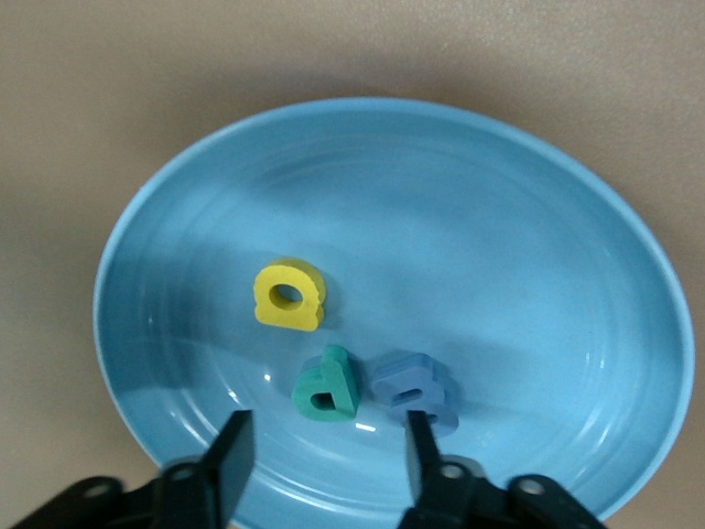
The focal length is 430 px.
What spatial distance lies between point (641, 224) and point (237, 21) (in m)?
0.122

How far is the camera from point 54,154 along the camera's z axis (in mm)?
146

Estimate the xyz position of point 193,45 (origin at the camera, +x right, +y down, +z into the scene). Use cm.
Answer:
(-4.8, -6.6, 12.4)

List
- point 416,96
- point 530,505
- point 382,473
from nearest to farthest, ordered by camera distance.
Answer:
point 530,505, point 416,96, point 382,473

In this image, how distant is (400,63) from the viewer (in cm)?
11.9

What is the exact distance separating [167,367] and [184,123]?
0.305 ft

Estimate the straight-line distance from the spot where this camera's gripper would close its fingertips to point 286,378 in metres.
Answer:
0.026

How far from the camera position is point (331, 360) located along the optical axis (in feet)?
0.510

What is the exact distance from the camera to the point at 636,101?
0.116 meters

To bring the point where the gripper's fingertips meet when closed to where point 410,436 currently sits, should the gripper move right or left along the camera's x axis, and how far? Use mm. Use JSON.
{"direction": "right", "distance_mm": 28}

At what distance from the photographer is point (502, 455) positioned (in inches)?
6.77

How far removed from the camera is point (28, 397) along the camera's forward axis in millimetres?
206

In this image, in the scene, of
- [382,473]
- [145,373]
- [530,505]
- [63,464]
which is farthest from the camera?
[63,464]

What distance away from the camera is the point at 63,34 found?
128 millimetres

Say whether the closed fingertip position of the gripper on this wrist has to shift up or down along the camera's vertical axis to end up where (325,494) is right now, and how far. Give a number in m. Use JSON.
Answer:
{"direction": "down", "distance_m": 0.039}

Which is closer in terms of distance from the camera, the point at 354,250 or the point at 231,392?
the point at 354,250

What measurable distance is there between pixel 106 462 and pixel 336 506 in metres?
0.126

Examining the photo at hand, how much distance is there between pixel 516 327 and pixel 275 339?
3.44 inches

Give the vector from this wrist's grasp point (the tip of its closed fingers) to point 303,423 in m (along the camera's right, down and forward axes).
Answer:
(-0.012, 0.003, 0.016)

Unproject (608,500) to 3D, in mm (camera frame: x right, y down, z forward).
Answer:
(90, 83, 152)

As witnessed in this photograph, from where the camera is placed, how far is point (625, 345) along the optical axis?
136mm

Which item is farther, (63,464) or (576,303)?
(63,464)

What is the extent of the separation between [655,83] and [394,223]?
0.080 m

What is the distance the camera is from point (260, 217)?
139mm

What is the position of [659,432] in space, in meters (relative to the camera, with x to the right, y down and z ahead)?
(0.098, 0.053, 0.137)

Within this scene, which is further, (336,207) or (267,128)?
(336,207)

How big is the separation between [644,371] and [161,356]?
17.0cm
